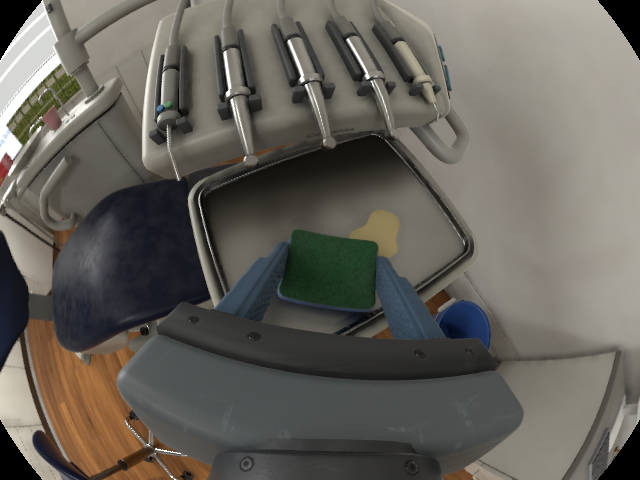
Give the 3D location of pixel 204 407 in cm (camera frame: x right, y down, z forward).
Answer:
(-2.7, 4.0, 3.7)

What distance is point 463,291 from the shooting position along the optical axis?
0.859 meters

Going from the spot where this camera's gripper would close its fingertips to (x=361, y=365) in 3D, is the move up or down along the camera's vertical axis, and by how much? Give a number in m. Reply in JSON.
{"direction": "down", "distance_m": 0.019}

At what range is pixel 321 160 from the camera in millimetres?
299

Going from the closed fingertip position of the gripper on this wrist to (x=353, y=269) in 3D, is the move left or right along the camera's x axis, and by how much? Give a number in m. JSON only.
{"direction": "right", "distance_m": 0.019}

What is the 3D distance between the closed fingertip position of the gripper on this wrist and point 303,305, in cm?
5.7

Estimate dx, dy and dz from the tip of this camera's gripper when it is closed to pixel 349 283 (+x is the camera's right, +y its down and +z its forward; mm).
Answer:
(15, 19, -16)

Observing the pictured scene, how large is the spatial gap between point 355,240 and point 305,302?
0.075m

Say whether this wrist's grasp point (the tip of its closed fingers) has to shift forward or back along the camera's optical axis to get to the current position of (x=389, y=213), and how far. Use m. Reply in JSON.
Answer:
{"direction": "forward", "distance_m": 0.060}

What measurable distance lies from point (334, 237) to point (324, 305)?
6.5 cm

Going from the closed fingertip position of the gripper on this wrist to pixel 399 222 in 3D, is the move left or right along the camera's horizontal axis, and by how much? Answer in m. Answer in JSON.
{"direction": "right", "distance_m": 0.088}

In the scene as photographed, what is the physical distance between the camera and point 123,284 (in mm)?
386

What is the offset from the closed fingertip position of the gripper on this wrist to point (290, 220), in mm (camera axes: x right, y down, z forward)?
(-46, -43, 51)

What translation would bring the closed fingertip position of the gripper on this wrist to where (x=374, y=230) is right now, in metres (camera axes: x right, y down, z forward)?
(0.053, -0.031, 0.049)

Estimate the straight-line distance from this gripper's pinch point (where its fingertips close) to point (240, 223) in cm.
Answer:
12.3

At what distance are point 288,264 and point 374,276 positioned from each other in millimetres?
77

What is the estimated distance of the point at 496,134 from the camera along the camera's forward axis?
1.381ft

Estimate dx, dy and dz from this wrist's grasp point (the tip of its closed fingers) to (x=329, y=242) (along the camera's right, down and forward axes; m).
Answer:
(-0.002, -0.017, 0.001)

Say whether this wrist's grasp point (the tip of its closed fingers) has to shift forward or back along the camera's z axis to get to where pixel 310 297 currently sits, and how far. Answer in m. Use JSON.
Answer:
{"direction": "back", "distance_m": 0.021}

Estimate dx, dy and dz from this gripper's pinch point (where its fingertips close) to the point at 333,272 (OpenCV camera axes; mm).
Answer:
(1, 9, -11)
